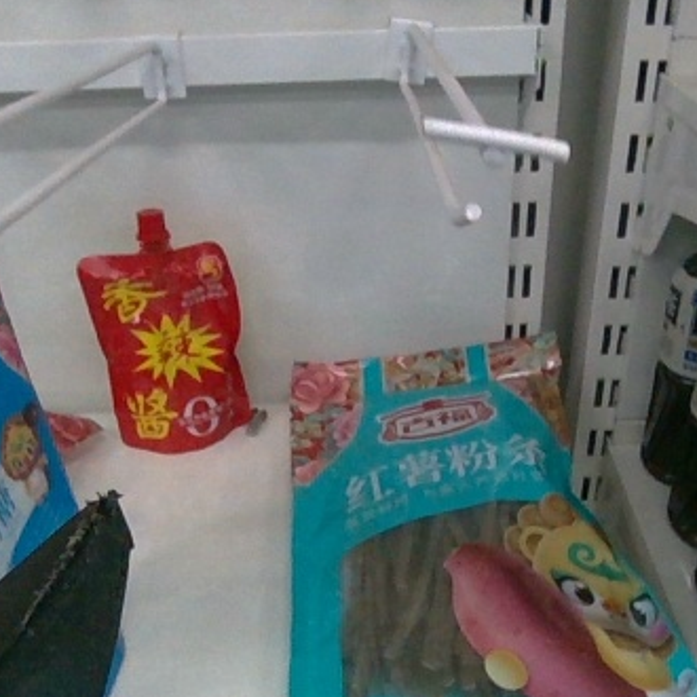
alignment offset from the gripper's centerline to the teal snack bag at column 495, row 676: 3.8 cm right; 25.3 cm down.
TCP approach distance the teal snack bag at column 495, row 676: 17.6 cm.
